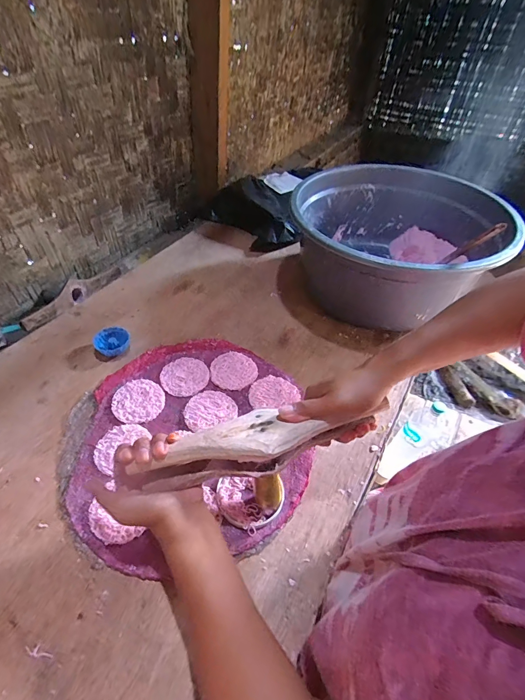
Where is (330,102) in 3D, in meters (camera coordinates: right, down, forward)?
(0.320, -1.184, 1.755)

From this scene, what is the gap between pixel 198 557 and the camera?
32.8 cm

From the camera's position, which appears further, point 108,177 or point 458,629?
point 108,177

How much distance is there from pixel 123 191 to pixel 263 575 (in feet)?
3.07

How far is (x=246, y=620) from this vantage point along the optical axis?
0.998 ft

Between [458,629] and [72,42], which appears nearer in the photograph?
[458,629]

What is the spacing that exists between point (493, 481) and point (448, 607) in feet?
0.29

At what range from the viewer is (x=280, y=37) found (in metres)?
1.19

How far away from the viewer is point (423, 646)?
19.8 centimetres

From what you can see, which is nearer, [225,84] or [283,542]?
[283,542]

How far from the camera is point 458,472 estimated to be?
0.27 m

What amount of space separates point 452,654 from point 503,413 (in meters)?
1.89

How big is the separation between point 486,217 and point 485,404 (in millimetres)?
1300

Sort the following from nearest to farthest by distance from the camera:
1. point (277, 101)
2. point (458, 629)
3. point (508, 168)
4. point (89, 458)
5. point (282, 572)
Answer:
point (458, 629)
point (282, 572)
point (89, 458)
point (277, 101)
point (508, 168)

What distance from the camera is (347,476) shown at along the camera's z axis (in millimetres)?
491

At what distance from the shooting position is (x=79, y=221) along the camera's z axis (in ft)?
2.80

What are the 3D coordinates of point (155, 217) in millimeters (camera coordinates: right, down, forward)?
(-325, -395, 1061)

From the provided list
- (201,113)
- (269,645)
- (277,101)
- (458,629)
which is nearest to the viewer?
(458,629)

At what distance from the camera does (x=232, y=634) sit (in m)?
0.29

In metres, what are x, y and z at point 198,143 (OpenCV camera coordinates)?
(-0.191, -0.604, 1.053)

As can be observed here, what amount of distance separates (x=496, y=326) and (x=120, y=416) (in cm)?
50.2

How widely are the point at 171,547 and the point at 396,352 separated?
309mm

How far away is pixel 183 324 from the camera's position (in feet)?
2.25
